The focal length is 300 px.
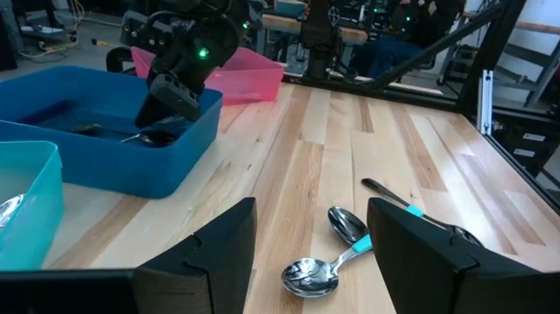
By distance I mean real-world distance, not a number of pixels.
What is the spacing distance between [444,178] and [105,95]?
1.692 feet

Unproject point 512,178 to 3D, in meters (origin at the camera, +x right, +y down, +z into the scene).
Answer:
(0.357, 0.034, 0.444)

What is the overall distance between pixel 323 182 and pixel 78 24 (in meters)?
4.79

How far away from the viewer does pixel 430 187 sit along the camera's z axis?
39.7 cm

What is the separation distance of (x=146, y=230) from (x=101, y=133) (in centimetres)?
20.4

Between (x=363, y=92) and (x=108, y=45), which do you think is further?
(x=108, y=45)

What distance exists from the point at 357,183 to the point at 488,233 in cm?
15.5

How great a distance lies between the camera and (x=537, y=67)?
3.33 metres

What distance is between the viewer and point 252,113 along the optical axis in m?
0.54

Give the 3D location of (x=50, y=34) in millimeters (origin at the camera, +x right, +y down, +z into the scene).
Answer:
(-2561, -1374, 3344)

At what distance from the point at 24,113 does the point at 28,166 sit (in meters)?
0.18

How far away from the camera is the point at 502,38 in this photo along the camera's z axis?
0.61 m

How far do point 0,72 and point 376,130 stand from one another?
3.42m

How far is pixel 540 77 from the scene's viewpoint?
10.822 feet

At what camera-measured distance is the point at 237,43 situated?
13.40 inches

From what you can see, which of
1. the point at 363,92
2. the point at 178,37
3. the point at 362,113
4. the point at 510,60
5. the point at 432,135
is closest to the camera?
the point at 178,37

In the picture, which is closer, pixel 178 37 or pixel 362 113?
pixel 178 37

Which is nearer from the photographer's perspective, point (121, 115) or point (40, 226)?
point (40, 226)

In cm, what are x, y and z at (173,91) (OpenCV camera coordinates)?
(-10.9, -6.8, 30.6)

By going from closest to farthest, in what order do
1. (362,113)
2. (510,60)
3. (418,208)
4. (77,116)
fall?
(418,208) → (77,116) → (362,113) → (510,60)

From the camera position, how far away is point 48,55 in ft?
10.19

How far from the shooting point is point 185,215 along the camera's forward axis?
298 millimetres

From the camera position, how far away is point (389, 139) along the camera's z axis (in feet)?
1.69
